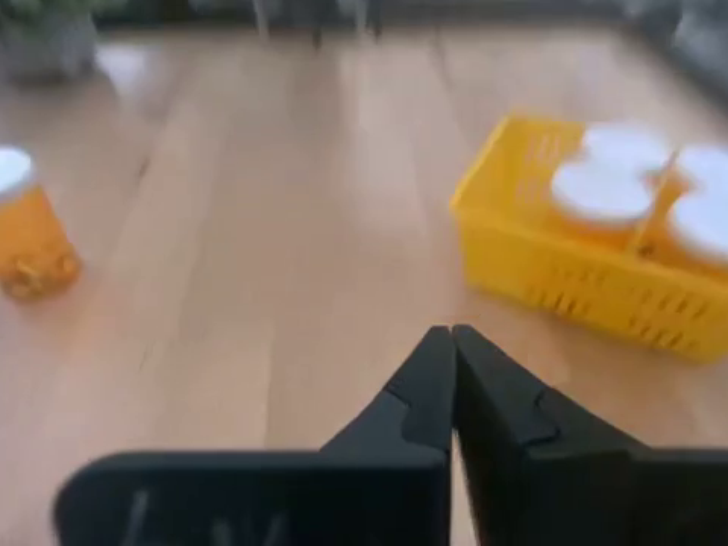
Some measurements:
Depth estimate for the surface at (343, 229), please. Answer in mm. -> 306 millimeters
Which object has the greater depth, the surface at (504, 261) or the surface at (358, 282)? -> the surface at (358, 282)
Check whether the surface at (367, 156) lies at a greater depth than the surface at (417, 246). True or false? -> true
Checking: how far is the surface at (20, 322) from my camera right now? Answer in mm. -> 258 millimeters
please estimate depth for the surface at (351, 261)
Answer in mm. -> 285 millimeters
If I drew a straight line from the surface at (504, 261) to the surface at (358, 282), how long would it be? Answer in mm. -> 81 millimeters
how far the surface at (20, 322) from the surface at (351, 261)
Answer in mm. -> 168 millimeters
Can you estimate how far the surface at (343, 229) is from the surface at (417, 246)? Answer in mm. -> 48 millimeters
